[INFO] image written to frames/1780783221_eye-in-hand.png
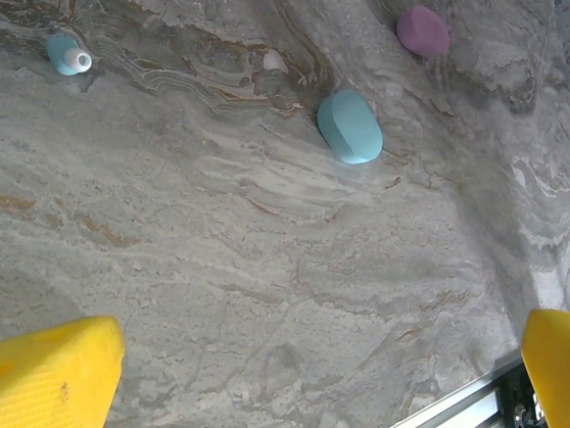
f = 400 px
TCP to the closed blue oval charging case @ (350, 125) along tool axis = 8.9 inches
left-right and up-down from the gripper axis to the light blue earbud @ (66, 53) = 5.1 inches left, then 1.7 inches up
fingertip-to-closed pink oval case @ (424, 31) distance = 14.3 inches
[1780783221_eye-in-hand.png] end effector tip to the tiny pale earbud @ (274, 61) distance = 9.8 inches
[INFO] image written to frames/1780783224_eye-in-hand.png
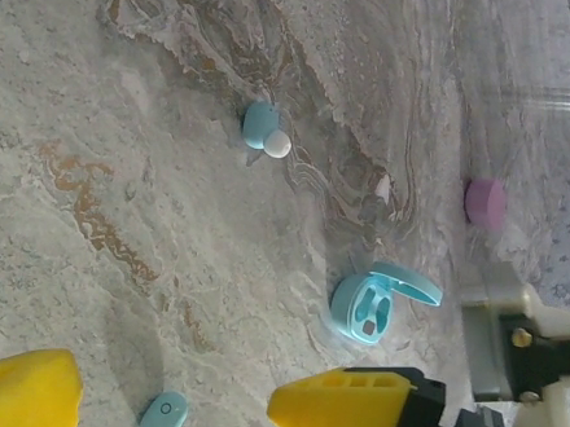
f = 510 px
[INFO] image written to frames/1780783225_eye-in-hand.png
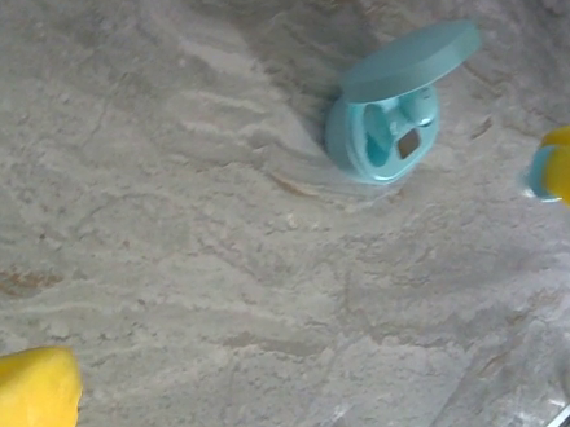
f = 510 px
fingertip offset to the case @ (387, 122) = 0.9 inches right, then 0.2 inches up, then 4.8 inches forward
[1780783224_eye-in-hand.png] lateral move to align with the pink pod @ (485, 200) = 5.6 inches right
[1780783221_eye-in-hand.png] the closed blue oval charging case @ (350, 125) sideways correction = 0.9 inches right
